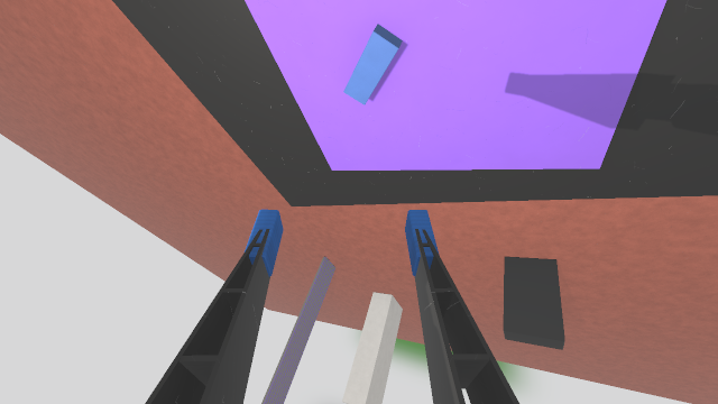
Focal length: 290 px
- Please report the distance between the fingertips and the block. (in mm) Reply in plain English.
- roughly 267 mm
- Approach-axis distance from fingertips to the surface at (385, 186), please. (in mm) Reply in plain English.
- Around 329 mm forward.
- On which side, left or right, of the fingers is the surface at (385, 186)? Reply in plain English.
- Right.
